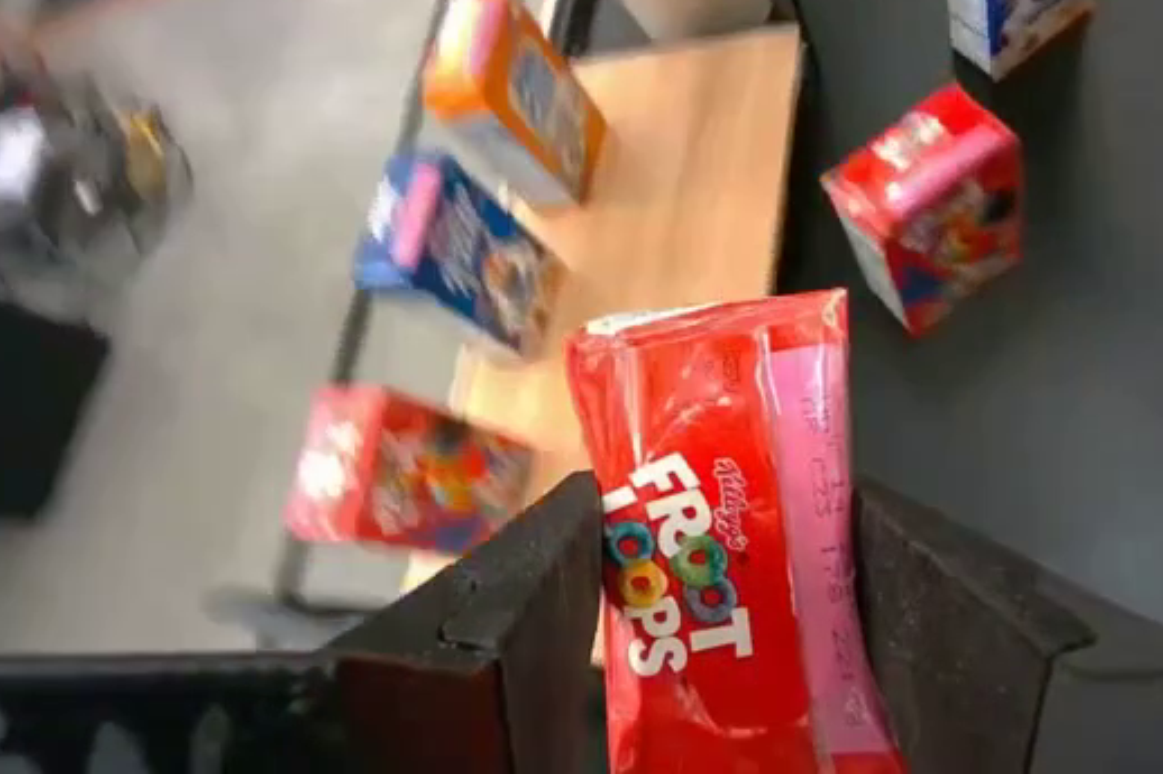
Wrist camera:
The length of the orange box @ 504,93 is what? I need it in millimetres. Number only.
126
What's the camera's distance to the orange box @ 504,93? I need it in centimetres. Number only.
40.3
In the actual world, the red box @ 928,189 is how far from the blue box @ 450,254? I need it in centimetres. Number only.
23.7
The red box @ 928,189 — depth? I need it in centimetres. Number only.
31.1
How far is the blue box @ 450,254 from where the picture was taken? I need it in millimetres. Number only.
383
